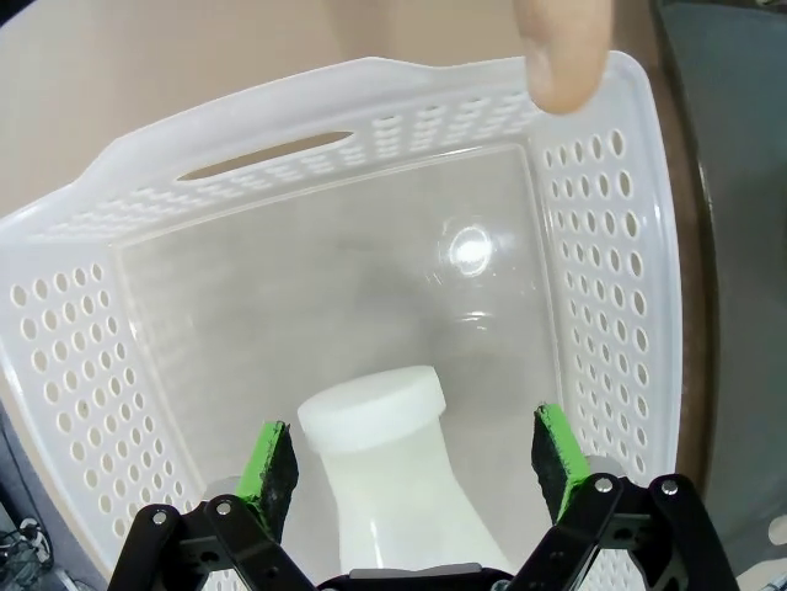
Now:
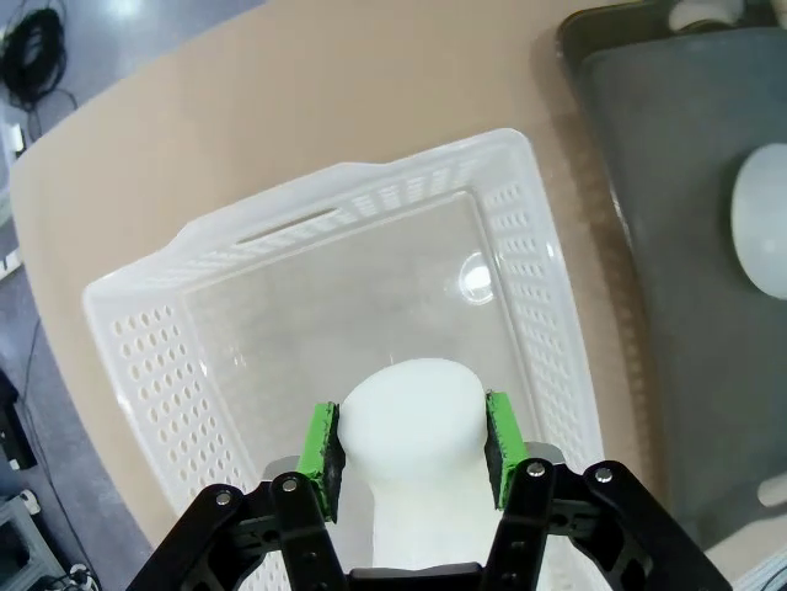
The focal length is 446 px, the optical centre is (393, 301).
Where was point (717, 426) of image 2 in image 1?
[749, 456]
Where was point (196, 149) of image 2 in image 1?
[152, 55]
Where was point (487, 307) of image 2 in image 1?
[527, 298]
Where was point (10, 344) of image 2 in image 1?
out of view
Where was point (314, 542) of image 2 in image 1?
on the gripper
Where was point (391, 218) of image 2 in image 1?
[411, 165]
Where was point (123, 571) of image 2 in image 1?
hidden
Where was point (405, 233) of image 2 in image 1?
[428, 187]
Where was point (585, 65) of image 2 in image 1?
[669, 14]
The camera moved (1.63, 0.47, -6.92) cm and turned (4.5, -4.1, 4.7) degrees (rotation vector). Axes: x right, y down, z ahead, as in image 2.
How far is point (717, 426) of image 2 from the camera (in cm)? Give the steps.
Same point in image 1: (749, 456)
Lens distortion: too large to triangulate
Depth ~ 25.1 cm
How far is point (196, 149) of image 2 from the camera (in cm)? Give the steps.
Same point in image 1: (152, 55)
Lens distortion: too large to triangulate
Depth ~ 23.7 cm
